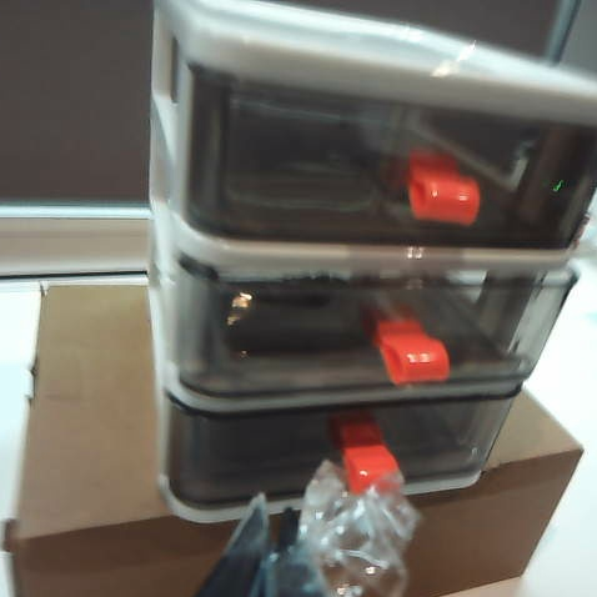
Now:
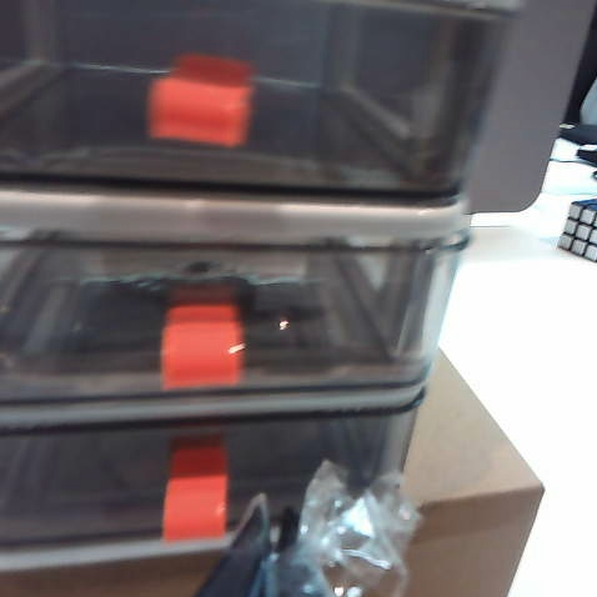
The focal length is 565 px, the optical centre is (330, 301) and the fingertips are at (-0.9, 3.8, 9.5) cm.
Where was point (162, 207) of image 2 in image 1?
[392, 258]
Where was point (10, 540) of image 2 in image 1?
[218, 498]
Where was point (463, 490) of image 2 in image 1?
[525, 453]
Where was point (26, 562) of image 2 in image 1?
[225, 516]
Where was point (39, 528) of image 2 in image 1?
[237, 489]
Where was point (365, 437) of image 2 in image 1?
[459, 417]
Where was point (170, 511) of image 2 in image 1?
[348, 471]
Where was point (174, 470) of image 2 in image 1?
[345, 441]
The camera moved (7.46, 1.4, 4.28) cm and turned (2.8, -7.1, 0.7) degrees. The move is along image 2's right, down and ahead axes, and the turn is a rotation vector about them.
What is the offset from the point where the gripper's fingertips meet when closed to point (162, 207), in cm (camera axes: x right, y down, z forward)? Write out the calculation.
In image 1: (392, 258)
Lens distortion: small
Corrected for the turn = (392, 258) rotated by (-2.8, 7.1, -0.7) degrees = (464, 284)
Parallax in x = 464 - 162 = 302 px
Pixels from centre = 464 - 330 = 134 px
Depth = (focal length * move right - pixels from centre * move ahead) / parallax = (565 * 7.46 - 134 * 4.28) / 302 = (4214.9 - 573.52) / 302 = 3641.38 / 302 = 12.1 cm
Right of the camera = (x - centre x) * depth / focal length = (162 - 330) * 12.1 / 565 = -3.6 cm
Down from the camera = (y - centre y) * depth / focal length = (207 - 301) * 12.1 / 565 = -2.0 cm
Offset = (right, down, depth) - fingertips = (-3.6, -2.0, 12.1) - (-0.9, 3.8, 9.5) = (-2.7, -5.8, 2.6) cm
Between the fingers? no
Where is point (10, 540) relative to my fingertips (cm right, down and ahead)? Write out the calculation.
In image 1: (218, 498)
Lens distortion: small
Corrected for the turn = (218, 498) rotated by (-2.8, 7.1, -0.7) degrees = (291, 527)
Parallax in x = 291 - 10 = 281 px
Pixels from centre = 291 - 330 = -39 px
Depth = (focal length * move right - pixels from centre * move ahead) / parallax = (565 * 7.46 - (-39) * 4.28) / 281 = (4214.9 - (-166.92)) / 281 = 4381.82 / 281 = 15.6 cm
Right of the camera = (x - centre x) * depth / focal length = (10 - 330) * 15.6 / 565 = -8.8 cm
Down from the camera = (y - centre y) * depth / focal length = (540 - 301) * 15.6 / 565 = 6.6 cm
Offset = (right, down, depth) - fingertips = (-8.8, 6.6, 15.6) - (-0.9, 3.8, 9.5) = (-7.9, 2.8, 6.1) cm
Between the fingers? no
